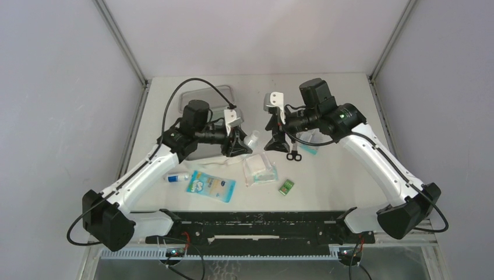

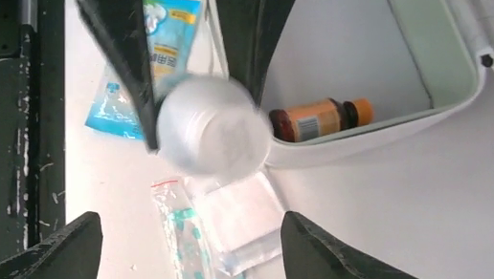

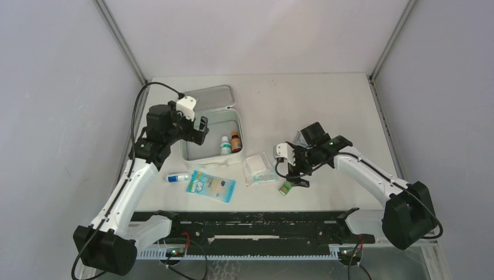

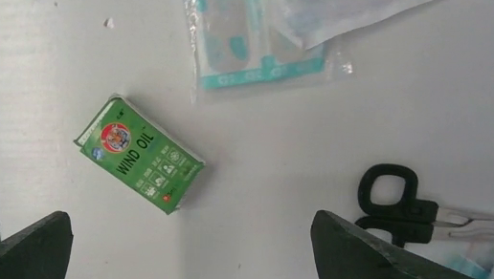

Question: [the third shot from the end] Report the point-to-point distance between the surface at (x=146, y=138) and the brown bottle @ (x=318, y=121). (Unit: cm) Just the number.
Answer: 25.3

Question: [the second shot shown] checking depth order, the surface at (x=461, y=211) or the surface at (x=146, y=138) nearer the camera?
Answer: surface at (x=146, y=138)

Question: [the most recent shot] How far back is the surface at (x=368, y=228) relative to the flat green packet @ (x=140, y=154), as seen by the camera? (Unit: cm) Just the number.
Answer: 4.1

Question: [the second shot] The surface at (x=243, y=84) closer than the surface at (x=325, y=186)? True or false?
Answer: True

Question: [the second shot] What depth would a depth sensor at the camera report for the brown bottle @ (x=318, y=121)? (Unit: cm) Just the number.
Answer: 41.6

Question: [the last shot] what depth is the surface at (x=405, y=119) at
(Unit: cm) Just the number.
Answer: 24.2

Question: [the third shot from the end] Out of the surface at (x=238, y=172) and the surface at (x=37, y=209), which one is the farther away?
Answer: surface at (x=37, y=209)

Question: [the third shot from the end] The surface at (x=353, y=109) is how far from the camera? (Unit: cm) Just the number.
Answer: 43.6

